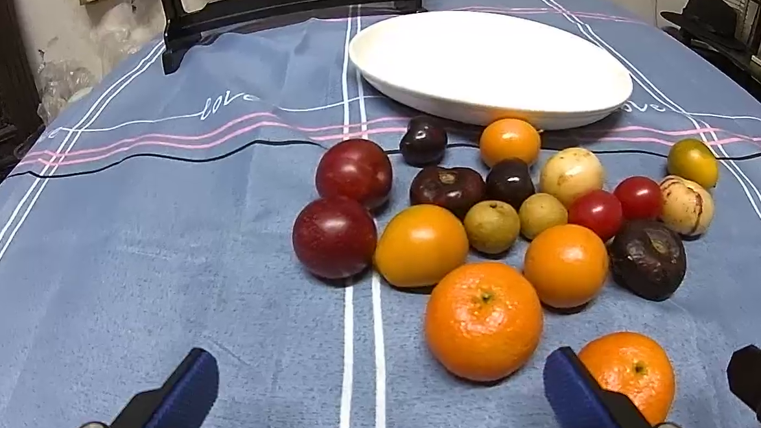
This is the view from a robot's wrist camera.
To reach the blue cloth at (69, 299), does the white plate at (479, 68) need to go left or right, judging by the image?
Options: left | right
left
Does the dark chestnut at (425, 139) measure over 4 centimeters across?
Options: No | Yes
No
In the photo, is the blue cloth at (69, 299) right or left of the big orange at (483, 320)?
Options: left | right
left
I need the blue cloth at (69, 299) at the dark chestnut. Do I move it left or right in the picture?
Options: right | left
right
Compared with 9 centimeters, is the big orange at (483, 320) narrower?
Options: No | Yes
Yes
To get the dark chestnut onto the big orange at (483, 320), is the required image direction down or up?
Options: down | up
down
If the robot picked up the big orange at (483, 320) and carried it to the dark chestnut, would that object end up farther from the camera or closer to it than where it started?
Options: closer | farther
farther
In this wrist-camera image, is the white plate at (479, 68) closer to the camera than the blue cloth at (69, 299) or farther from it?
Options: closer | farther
farther
